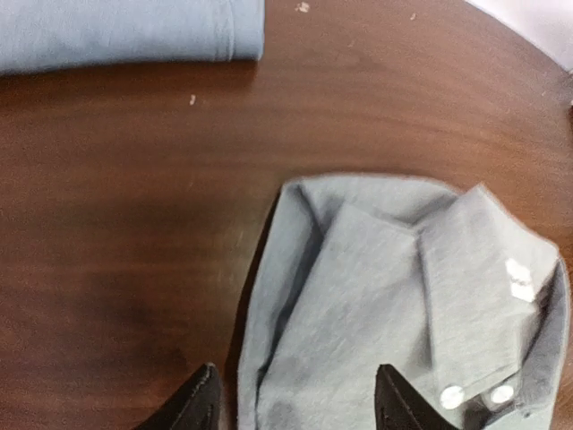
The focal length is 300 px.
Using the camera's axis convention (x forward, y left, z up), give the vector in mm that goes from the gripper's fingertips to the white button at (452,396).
(32, -82, -37)
